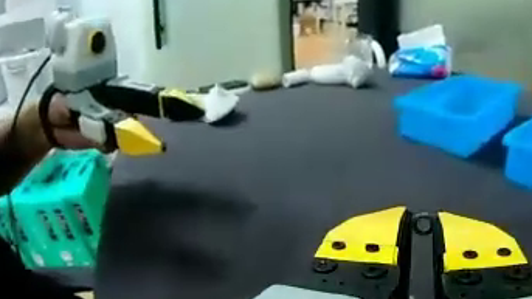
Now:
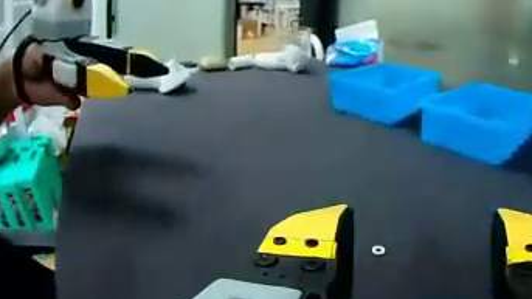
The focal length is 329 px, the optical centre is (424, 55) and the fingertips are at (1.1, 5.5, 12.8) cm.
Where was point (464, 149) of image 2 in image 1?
out of view
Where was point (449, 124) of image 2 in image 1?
out of view
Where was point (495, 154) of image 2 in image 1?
out of view
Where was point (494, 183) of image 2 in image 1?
out of view
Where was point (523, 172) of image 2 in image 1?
out of view
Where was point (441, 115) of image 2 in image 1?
[528, 153]
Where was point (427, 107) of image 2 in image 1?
[512, 144]
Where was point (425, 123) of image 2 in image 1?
[511, 161]
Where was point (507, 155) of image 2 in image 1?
out of view
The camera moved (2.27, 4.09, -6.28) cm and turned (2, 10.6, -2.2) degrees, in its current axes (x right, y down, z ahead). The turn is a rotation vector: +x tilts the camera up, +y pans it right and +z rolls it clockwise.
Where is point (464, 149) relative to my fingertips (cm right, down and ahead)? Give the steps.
Match in image 1: out of view, so can't triangulate
Depth ~ 36.6 cm
Right of the camera ~ 4.6 cm
Down from the camera ~ 10.8 cm
From the fingertips = (right, down, depth) - fingertips = (4.6, 10.8, 36.6) - (1.1, 5.5, 12.8) = (3.5, 5.3, 23.8) cm
Is that point where the fingertips would close? no
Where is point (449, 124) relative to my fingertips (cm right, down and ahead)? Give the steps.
Match in image 1: out of view, so can't triangulate
Depth ~ 37.3 cm
Right of the camera = (x - centre x) * depth / focal length = (449 - 424) * 37.3 / 329 = 2.8 cm
Down from the camera = (y - centre y) * depth / focal length = (124 - 55) * 37.3 / 329 = 7.8 cm
From the fingertips = (right, down, depth) - fingertips = (2.8, 7.8, 37.3) - (1.1, 5.5, 12.8) = (1.7, 2.3, 24.5) cm
Is that point where the fingertips would close? no
